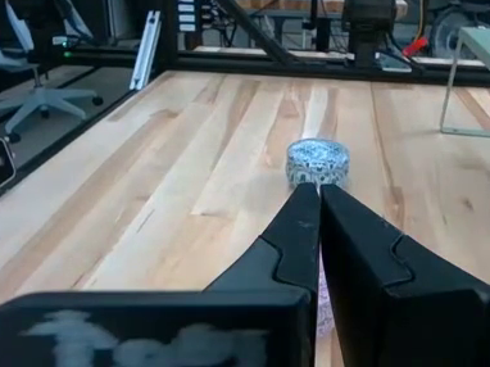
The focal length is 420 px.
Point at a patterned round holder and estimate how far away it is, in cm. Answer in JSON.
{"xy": [318, 158], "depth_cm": 39.1}
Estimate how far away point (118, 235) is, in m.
0.347
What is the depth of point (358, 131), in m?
0.542
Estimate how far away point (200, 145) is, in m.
0.498
